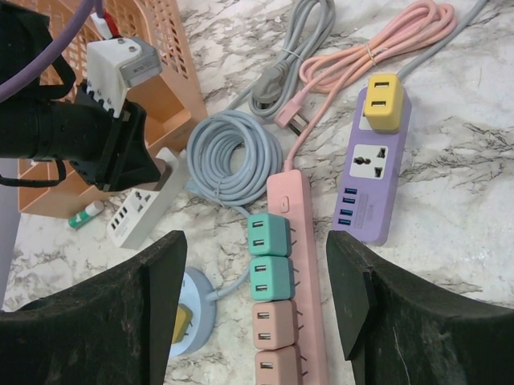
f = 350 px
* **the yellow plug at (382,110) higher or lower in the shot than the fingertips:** higher
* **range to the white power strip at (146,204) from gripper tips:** 38 cm
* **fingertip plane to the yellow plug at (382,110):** 17 cm
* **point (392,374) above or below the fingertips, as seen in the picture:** below
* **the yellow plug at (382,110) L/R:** right
